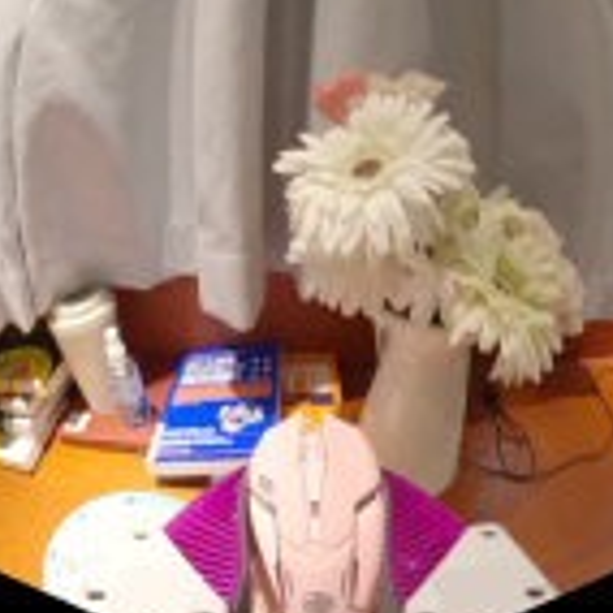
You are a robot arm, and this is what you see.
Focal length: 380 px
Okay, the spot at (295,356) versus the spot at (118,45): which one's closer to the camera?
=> spot at (118,45)
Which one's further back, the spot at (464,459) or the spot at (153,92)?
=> spot at (464,459)
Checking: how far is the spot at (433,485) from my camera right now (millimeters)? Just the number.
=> 352
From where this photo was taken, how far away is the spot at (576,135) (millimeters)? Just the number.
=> 285
